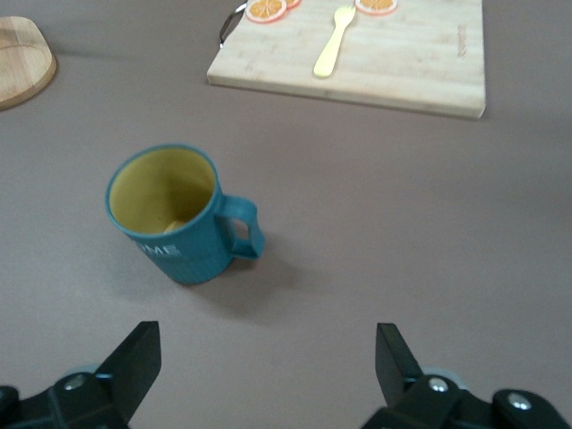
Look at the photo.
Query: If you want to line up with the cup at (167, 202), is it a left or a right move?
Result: left
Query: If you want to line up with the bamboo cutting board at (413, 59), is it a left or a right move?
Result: right
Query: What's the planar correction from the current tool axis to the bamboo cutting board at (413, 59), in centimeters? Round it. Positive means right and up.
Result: (16, 22)
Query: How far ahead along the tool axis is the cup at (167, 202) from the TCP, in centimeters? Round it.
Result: 17
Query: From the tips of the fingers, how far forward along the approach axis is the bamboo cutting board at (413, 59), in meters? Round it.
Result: 0.30
